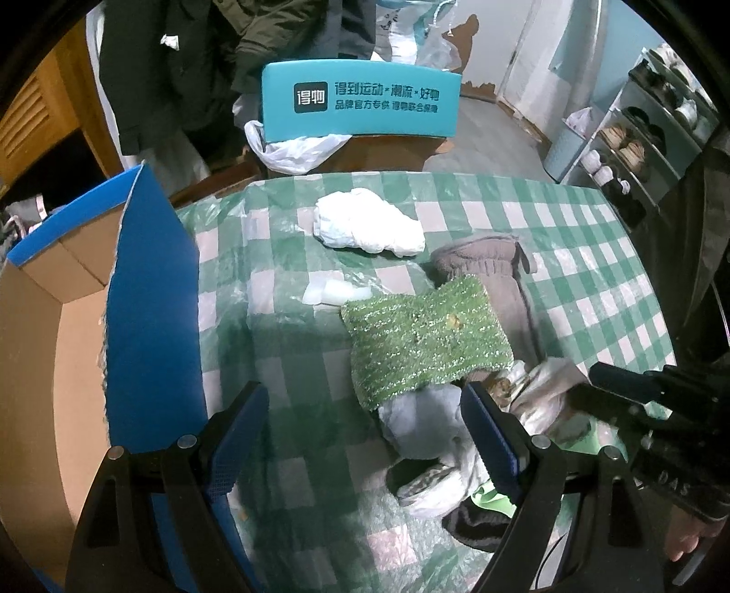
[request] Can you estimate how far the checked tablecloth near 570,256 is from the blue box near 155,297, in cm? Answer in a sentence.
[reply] They're about 43.1 centimeters apart.
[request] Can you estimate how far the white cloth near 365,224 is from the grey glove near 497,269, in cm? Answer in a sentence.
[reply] They're about 11.2 centimeters apart.
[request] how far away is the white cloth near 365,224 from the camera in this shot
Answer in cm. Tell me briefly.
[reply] Depth: 21.7 centimeters.
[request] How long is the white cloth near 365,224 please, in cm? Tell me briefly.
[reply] close to 9.0 centimeters
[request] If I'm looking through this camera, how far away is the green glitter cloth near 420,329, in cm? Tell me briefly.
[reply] Roughly 18.3 centimeters.
